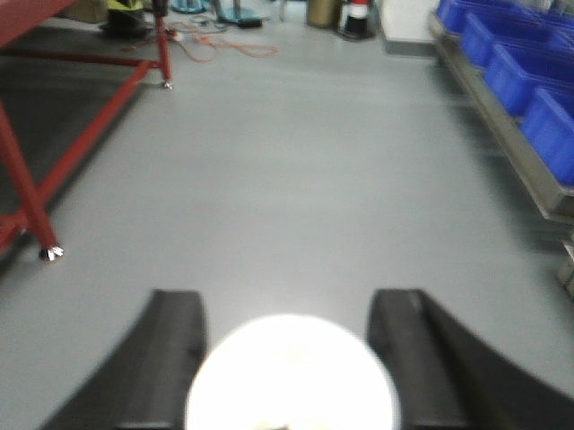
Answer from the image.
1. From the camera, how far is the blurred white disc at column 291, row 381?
roughly 0.22 m
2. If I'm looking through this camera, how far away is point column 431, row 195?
roughly 1.92 m
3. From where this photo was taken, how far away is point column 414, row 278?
roughly 1.55 m
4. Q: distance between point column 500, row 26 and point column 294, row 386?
roughly 2.53 m
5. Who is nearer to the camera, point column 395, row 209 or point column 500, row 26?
point column 395, row 209
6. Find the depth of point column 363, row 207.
roughly 1.82 m
